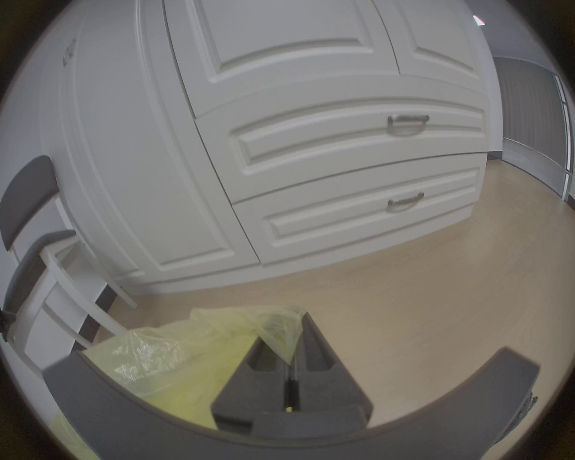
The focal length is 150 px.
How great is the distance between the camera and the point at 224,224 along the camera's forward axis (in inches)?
13.43

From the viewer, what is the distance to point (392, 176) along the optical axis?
29.0cm

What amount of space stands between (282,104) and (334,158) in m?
0.134

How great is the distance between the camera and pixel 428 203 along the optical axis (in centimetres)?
33.1

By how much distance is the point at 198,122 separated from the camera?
0.218 metres

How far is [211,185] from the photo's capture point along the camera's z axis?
28.8 centimetres

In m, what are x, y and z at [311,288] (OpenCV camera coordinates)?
(0.066, 0.156, 0.400)

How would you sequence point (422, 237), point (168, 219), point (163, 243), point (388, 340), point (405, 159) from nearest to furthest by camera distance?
point (388, 340)
point (405, 159)
point (168, 219)
point (163, 243)
point (422, 237)

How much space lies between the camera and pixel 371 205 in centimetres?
32.9

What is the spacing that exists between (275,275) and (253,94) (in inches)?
17.43

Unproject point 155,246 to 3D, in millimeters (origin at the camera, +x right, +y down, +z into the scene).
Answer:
(-384, 47, 368)

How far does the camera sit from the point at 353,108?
217 millimetres

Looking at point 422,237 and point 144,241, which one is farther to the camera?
point 422,237

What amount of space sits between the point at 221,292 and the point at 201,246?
0.183 metres

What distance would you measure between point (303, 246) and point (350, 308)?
0.187 metres

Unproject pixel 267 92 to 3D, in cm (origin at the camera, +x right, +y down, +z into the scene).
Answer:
(-3.2, -22.7, 20.1)

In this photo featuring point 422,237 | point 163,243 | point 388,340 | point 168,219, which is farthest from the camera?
point 422,237

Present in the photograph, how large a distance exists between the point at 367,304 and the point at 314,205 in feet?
0.847

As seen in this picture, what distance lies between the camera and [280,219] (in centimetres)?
34.3

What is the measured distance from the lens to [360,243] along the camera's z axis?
0.401 meters

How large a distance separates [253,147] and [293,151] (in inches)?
2.86

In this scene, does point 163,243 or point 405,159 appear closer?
point 405,159
